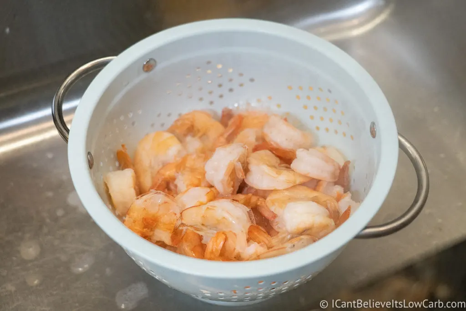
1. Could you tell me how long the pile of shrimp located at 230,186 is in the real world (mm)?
186 millimeters
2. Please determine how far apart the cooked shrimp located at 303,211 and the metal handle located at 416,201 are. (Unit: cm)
8.0 centimeters
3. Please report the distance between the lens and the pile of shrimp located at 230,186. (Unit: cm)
49.6 centimeters
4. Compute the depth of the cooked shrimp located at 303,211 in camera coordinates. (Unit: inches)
17.9 inches
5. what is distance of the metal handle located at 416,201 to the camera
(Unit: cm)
45.4 centimeters
